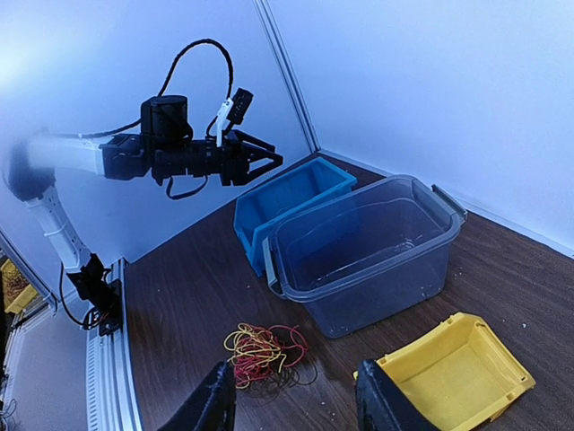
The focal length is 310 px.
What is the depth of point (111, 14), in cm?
59.0
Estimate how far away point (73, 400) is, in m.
0.43
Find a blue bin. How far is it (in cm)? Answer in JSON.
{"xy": [317, 181], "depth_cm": 67.4}
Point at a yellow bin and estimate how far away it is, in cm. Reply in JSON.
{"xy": [457, 373], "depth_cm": 30.5}
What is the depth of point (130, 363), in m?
0.49
